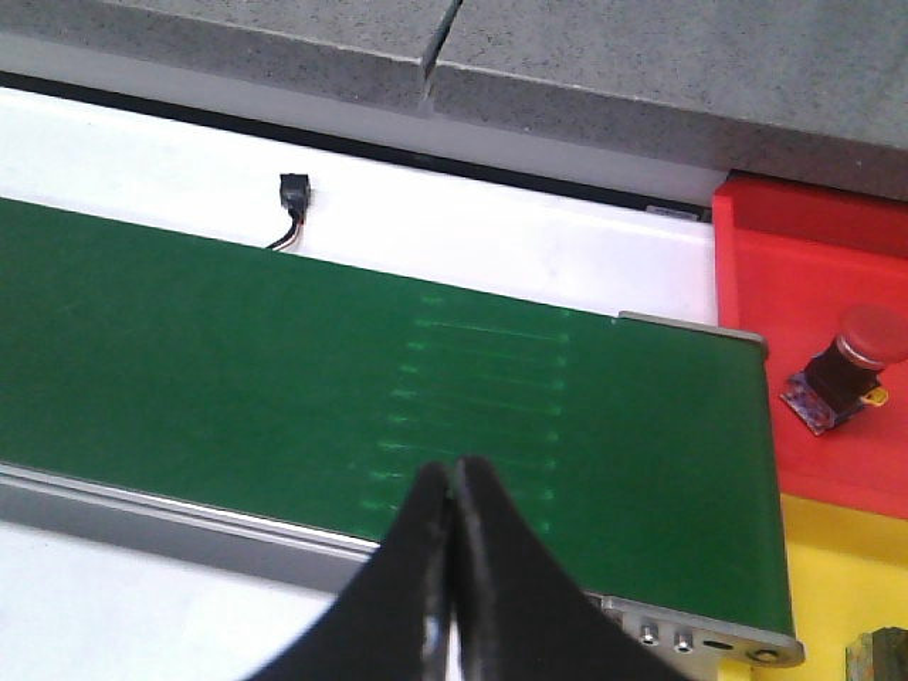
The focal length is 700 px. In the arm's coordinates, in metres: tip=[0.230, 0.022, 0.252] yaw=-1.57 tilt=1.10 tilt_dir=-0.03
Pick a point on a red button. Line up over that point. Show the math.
Red button: at (874, 329)
Spot straight below the gripper: below the image
Offset right in the image ~ 0.224 m
Offset up in the image ~ 0.188 m
Image right, in the arm's axes = (cos(yaw), sin(yaw)) = (cos(-1.57), sin(-1.57)) = (0.001, -1.000)
Image up, in the arm's axes = (-sin(yaw), cos(yaw)) = (1.000, 0.001)
Move = offset right * image right + offset up * image up = 0.224 * (0.001, -1.000) + 0.188 * (1.000, 0.001) = (0.188, -0.224) m
Target = tip + move = (0.230, 0.022) + (0.188, -0.224) = (0.418, -0.202) m
Length of the move = sqrt(0.188**2 + (-0.224)**2) = 0.292 m
Lined up already (within 0.02 m)? 0.292 >= 0.02, so no
